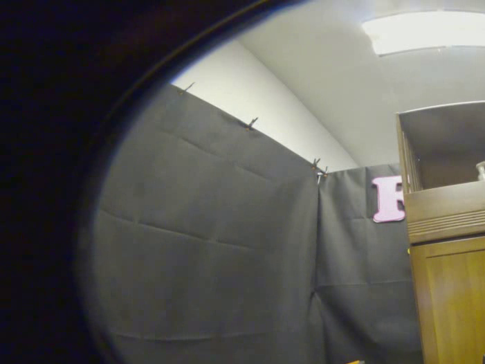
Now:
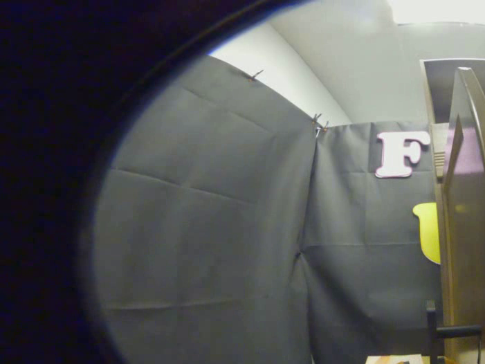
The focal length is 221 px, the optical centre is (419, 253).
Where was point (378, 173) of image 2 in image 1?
[375, 218]
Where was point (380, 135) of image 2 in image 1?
[375, 181]
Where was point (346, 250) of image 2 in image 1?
[353, 288]
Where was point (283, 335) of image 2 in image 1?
[302, 359]
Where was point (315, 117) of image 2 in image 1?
[315, 163]
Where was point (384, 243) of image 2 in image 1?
[385, 281]
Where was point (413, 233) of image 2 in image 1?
[408, 271]
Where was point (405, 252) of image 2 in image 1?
[402, 288]
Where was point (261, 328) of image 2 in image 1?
[284, 353]
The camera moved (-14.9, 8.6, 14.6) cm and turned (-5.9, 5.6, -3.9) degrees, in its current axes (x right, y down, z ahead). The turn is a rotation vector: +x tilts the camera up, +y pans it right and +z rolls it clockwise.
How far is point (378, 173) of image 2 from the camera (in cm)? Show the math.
In image 1: (375, 218)
Lens distortion: too large to triangulate
Depth by eye ~ 111.7 cm
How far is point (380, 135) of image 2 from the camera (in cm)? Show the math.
In image 1: (375, 181)
Lens distortion: too large to triangulate
Depth by eye ~ 114.8 cm
